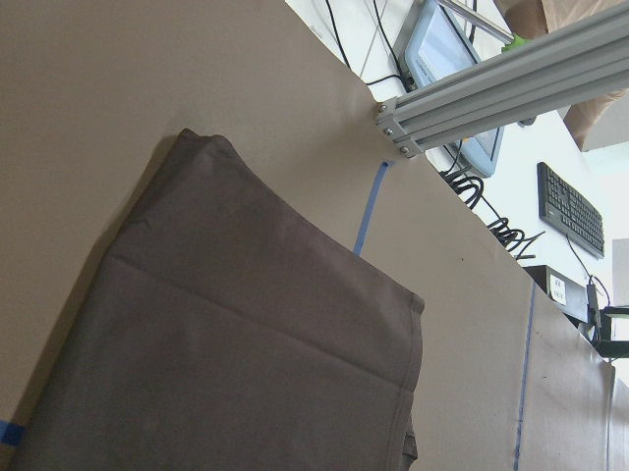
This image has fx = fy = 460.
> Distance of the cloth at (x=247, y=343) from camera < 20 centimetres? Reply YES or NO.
NO.
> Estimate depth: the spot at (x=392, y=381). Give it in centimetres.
46.5 centimetres from the camera.
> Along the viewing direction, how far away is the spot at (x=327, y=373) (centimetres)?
40.6 centimetres from the camera.
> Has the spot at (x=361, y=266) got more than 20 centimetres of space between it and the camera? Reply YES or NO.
YES.
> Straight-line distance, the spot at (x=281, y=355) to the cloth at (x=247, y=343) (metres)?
~0.036 metres
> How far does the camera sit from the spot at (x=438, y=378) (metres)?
That's 0.526 metres.
